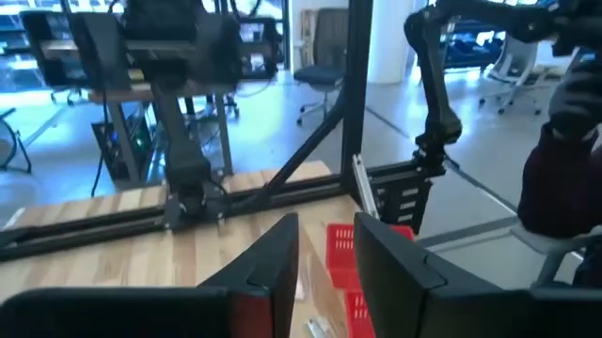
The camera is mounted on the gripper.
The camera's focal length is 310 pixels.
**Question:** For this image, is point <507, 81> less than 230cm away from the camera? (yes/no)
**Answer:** no

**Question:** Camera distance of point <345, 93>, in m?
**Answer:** From the viewpoint of this photo, point <345, 93> is 0.621m away.

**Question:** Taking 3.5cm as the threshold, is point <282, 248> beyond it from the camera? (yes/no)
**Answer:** yes

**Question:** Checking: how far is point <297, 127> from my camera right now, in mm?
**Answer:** Point <297, 127> is at a depth of 3151mm.

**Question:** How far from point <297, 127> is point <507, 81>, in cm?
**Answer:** The straight-line distance between point <507, 81> and point <297, 127> is 250.7cm.

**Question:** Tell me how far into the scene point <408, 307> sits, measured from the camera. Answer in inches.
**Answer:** The camera is separated from point <408, 307> by 2.5in.

